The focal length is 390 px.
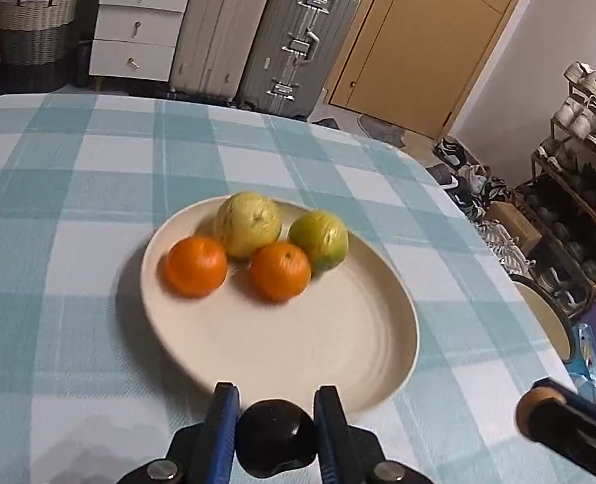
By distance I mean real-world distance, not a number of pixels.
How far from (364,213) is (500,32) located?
2432 millimetres

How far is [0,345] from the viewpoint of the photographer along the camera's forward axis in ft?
0.58

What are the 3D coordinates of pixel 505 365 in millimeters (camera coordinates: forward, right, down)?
(326, 203, 113)

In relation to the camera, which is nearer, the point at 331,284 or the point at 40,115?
the point at 331,284

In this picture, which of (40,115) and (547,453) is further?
(40,115)

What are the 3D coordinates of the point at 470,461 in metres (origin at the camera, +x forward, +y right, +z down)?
(0.230, 0.128, 0.154)

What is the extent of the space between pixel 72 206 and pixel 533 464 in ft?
1.46

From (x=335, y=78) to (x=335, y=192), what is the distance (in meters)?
1.94

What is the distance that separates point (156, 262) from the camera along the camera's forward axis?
24.7 centimetres

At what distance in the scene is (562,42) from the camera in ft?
5.52

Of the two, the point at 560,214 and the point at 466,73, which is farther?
the point at 466,73

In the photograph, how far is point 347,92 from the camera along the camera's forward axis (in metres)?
2.23

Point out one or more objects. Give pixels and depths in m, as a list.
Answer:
- dark fruit (276, 445): 0.104 m
- plate (349, 369): 0.255 m

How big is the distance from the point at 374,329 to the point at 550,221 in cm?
163.4

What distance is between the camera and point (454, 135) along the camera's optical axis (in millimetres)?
2522

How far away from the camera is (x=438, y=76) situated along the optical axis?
7.324 feet

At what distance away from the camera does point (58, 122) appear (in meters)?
0.37

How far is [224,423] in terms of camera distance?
9.5cm
